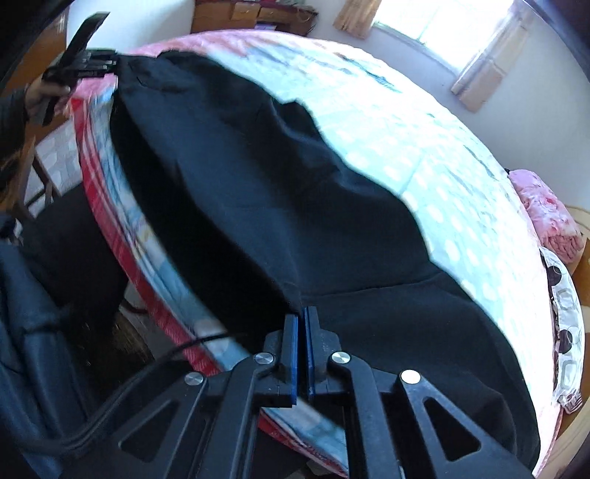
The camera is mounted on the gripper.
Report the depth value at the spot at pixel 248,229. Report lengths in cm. The spot at pixel 248,229 sits about 16.9 centimetres away.
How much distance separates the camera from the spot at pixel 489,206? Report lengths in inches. Around 15.7 inches.
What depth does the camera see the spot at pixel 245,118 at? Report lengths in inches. About 8.9 inches.
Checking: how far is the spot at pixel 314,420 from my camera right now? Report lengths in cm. About 13.1 centimetres from the camera.
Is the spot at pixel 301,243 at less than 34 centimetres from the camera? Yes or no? Yes.
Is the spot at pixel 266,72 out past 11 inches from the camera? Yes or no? Yes.
